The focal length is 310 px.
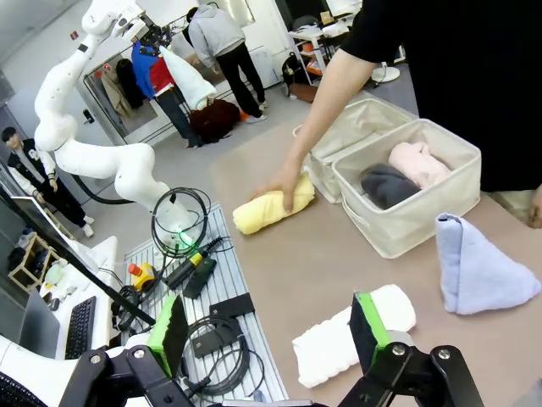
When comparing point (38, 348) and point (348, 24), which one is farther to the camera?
point (348, 24)

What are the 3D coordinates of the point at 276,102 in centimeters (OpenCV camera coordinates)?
(6.4, -138.1, 375.7)

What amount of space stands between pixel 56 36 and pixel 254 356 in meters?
4.559

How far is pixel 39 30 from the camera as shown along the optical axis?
9.074 ft

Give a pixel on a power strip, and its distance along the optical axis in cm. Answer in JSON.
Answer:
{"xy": [199, 275], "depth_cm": 97.4}

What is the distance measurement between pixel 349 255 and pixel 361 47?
0.459 meters

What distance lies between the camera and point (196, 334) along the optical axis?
0.812m

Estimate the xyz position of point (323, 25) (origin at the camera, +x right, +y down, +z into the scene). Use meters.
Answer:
(0.619, -2.223, 3.184)

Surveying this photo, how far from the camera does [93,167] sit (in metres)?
0.893

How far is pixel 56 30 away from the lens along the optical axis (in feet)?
9.502

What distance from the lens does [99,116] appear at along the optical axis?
3804 mm

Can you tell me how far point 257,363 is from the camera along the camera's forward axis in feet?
2.300

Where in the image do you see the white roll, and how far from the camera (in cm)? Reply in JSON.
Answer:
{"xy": [326, 346], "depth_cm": 46.0}

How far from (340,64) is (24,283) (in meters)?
3.199

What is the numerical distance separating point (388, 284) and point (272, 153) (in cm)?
66.9

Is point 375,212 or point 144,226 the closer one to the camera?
point 375,212

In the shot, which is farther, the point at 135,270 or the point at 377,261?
the point at 135,270

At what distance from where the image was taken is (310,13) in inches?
151.49

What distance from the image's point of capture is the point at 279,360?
54.0 cm
